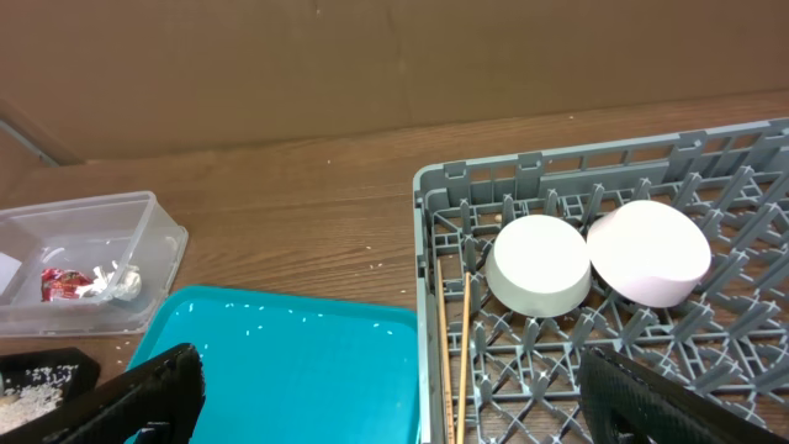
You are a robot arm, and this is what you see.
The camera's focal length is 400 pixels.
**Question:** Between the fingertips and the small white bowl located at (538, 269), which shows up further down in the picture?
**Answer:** The fingertips.

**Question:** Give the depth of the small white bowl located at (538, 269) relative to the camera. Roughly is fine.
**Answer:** ~42 cm.

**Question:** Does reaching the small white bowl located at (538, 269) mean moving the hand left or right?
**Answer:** Right.

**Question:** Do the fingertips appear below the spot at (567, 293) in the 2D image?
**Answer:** Yes.

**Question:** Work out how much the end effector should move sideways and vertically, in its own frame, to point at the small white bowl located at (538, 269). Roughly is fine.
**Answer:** Right: 15 cm, down: 15 cm.

